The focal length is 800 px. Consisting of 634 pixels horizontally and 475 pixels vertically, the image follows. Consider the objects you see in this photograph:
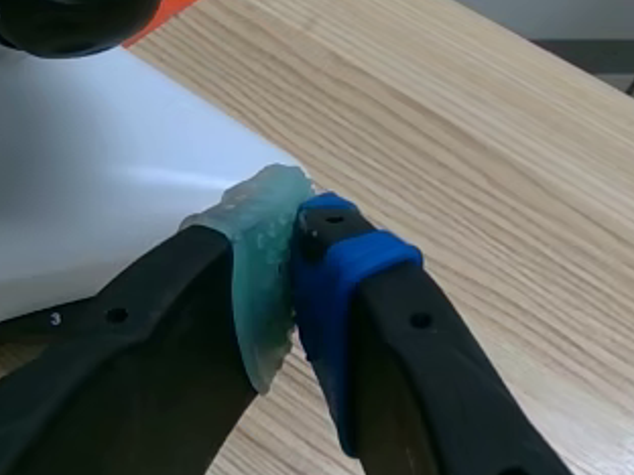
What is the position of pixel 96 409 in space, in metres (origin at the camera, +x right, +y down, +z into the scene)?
(-0.022, 0.017, 0.080)

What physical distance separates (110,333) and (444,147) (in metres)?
0.270

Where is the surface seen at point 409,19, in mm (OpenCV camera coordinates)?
(46, -108, 389)

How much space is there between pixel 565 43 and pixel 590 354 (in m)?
1.215

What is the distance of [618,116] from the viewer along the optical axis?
36.4 centimetres

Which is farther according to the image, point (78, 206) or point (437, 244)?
point (437, 244)

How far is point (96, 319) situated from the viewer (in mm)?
91

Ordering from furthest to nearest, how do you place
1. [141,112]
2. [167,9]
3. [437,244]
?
[167,9] > [437,244] > [141,112]

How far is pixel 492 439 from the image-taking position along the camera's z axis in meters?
0.072

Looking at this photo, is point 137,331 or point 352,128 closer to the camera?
point 137,331

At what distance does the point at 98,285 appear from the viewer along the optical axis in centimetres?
25.4

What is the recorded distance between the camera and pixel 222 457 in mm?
253

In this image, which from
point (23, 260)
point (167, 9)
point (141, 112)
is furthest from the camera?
point (167, 9)

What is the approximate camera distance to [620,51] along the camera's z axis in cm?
140.0

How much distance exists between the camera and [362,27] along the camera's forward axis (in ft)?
1.254

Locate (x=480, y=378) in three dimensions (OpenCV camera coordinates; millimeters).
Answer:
(17, 14, 81)

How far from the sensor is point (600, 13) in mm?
1322

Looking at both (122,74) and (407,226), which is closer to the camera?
(122,74)

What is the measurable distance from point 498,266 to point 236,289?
213 millimetres

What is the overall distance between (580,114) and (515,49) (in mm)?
49

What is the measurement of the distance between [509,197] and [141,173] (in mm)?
155

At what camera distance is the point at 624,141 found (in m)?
0.355

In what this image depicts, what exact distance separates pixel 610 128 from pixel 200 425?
0.304 meters
